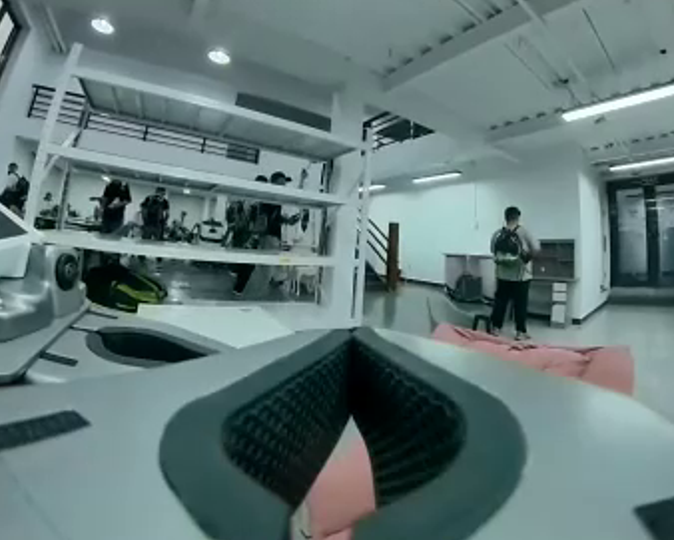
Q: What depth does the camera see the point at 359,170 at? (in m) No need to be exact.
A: ~2.2 meters
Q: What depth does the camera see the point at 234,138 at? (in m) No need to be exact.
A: ~2.1 meters
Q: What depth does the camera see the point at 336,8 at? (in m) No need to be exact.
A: ~1.7 meters
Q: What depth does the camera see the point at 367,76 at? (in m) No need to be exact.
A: ~2.6 meters
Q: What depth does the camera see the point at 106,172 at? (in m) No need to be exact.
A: ~1.7 meters
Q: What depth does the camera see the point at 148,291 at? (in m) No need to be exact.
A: ~1.6 meters
